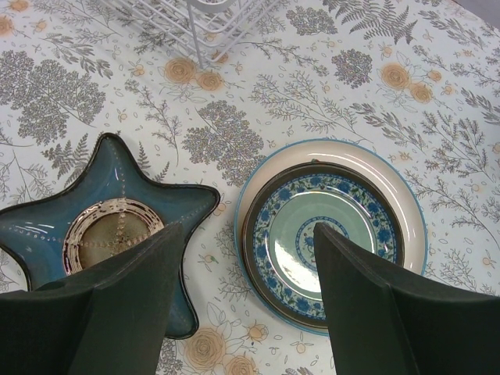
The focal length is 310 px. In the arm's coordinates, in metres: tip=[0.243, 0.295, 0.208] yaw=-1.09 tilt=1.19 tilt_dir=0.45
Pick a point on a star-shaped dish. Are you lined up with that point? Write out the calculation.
Star-shaped dish: at (51, 234)
Going straight down, the gripper lands at: (239, 260)
Offset right in the picture: about -0.190 m
Offset up in the picture: about 0.026 m
Picture right, in the arm's axes = (cos(yaw), sin(yaw)) = (cos(-1.09), sin(-1.09)) = (0.462, -0.887)
Picture up, in the arm's axes = (-sin(yaw), cos(yaw)) = (0.887, 0.462)
Move = offset right * picture right + offset up * picture up = -0.190 * (0.462, -0.887) + 0.026 * (0.887, 0.462) = (-0.065, 0.181) m
Goal = tip + move = (0.243, 0.295) + (-0.065, 0.181) = (0.178, 0.476) m
Length of the move = sqrt((-0.065)^2 + 0.181^2) = 0.192 m
Lined up (within 0.02 m)? 0.192 >= 0.02, so no
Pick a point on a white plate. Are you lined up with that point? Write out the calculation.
White plate: at (349, 155)
Going straight down, the gripper lands at: (239, 260)
Offset right in the picture: about 0.125 m
Offset up in the picture: about 0.118 m
Picture right, in the arm's axes = (cos(yaw), sin(yaw)) = (cos(-1.09), sin(-1.09)) = (0.462, -0.887)
Picture up, in the arm's axes = (-sin(yaw), cos(yaw)) = (0.887, 0.462)
Move = offset right * picture right + offset up * picture up = 0.125 * (0.462, -0.887) + 0.118 * (0.887, 0.462) = (0.162, -0.056) m
Goal = tip + move = (0.243, 0.295) + (0.162, -0.056) = (0.405, 0.239) m
Length of the move = sqrt(0.162^2 + (-0.056)^2) = 0.171 m
Lined up (within 0.02 m)? 0.171 >= 0.02, so no
